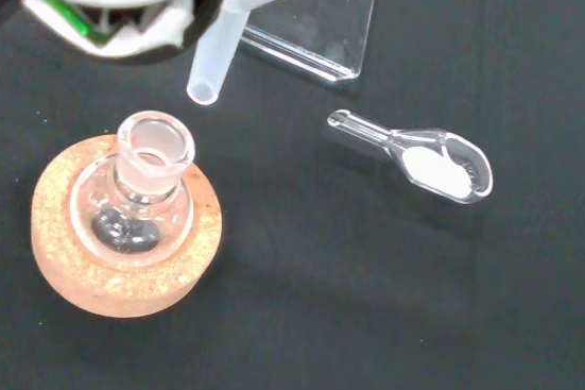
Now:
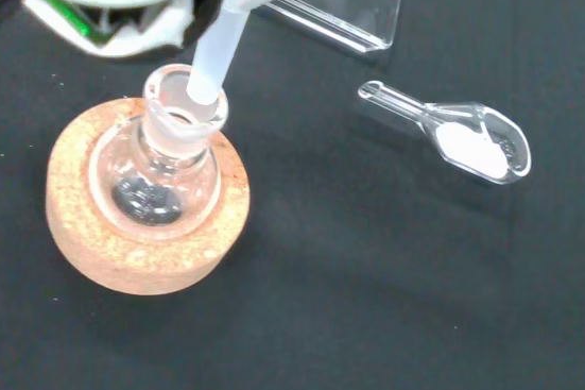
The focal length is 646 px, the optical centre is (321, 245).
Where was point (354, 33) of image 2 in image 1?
[323, 64]
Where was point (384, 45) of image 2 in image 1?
[353, 74]
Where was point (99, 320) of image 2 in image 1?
[81, 342]
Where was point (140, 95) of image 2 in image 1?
[120, 129]
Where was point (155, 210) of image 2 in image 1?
[133, 239]
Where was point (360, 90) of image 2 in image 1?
[329, 119]
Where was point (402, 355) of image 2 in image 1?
[370, 368]
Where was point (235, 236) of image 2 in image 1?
[207, 262]
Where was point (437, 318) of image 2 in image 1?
[404, 332]
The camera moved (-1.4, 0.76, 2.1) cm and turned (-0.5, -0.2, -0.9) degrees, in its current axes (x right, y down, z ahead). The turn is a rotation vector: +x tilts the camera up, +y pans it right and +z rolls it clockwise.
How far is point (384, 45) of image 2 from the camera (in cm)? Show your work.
Match in image 1: (353, 74)
Lens distortion: small
With the camera's turn undone = (353, 74) rotated by (0.5, 0.2, 0.9) degrees = (358, 68)
Parallax in x = 358 − 384 = -26 px
Pixels from centre = 358 − 321 = 37 px
Depth = (focal length × move right − pixels from centre × move ahead) / parallax = (646 × (-1.4) − 37 × 2.1) / (-26) = (-904.4 − 77.7) / (-26) = -982.1 / (-26) = 37.8 cm
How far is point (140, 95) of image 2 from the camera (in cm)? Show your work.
Match in image 1: (120, 129)
Lens distortion: small
With the camera's turn undone = (120, 129) rotated by (0.5, 0.2, 0.9) degrees = (124, 120)
Parallax in y = 120 − 95 = 25 px
Pixels from centre = 120 − 245 = -125 px
Depth = (focal length × move down − pixels from centre × move ahead) / parallax = (646 × 0.76 − (-125) × 2.1) / 25 = (490.96 − (-262.5)) / 25 = 753.46 / 25 = 30.1 cm
